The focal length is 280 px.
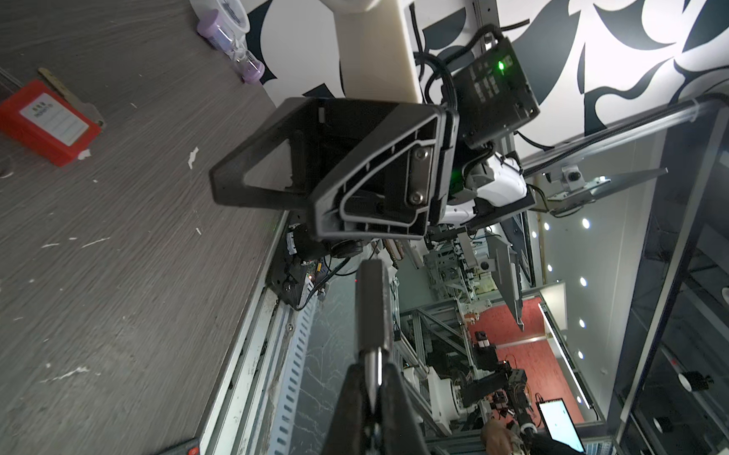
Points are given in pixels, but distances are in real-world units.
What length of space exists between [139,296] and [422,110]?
0.277 meters

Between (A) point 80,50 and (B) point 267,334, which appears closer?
(A) point 80,50

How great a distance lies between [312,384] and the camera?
42.8 centimetres

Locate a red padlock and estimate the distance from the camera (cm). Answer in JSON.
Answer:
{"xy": [43, 122], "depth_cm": 20.9}

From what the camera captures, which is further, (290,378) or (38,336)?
(290,378)

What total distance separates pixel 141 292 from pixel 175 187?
0.374 feet

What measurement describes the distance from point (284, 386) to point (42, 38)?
406 mm

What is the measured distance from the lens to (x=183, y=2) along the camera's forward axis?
0.413m

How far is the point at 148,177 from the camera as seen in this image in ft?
0.954

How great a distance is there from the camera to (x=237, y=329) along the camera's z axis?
1.111 feet

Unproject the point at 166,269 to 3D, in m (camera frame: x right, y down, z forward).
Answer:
(-0.194, 0.038, 0.281)

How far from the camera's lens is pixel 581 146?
65.0 cm

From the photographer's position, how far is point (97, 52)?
10.92 inches

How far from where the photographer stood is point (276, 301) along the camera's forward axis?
0.420 metres

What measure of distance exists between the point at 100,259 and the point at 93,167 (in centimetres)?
7.7

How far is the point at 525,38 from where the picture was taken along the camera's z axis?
552 millimetres

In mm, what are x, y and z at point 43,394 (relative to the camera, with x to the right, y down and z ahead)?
(-204, 100, 186)

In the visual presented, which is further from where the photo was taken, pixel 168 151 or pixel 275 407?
pixel 275 407

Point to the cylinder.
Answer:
(373, 302)
